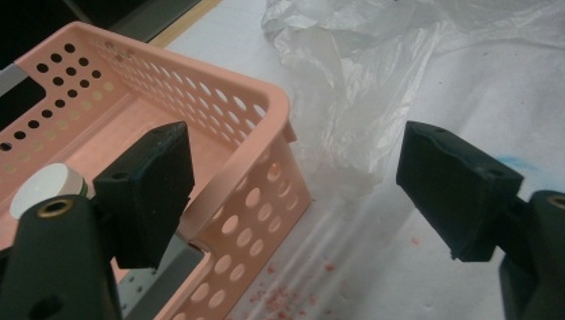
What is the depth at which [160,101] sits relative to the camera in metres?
0.260

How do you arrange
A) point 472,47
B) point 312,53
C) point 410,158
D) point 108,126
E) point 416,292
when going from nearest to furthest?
point 410,158 → point 416,292 → point 472,47 → point 312,53 → point 108,126

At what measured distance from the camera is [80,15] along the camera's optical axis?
126.1 cm

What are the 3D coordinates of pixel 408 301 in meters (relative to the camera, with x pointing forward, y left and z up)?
(0.132, -0.057, -0.064)

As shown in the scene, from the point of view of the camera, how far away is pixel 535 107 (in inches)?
6.52

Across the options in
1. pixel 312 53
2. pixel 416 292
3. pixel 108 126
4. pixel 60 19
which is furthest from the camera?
pixel 60 19

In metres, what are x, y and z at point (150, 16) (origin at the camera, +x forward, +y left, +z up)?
(1.485, 0.673, 0.732)

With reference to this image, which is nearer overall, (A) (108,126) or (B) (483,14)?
(B) (483,14)

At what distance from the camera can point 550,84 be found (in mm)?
171

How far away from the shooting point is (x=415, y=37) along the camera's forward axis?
0.231 metres

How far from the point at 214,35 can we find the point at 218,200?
0.298 m

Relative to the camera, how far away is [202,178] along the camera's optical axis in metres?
0.214

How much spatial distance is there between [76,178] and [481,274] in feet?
0.752

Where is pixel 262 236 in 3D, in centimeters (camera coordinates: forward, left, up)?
(14.8, 1.0, -3.9)

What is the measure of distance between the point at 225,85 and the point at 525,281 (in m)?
0.129

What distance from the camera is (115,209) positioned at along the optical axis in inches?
2.85

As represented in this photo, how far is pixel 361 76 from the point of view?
0.225 metres

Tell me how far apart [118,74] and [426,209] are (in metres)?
0.311

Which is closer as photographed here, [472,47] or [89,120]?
[472,47]

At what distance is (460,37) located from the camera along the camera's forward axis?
21.5 cm

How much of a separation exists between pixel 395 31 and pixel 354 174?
141 millimetres

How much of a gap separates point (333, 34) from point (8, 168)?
12.83 inches
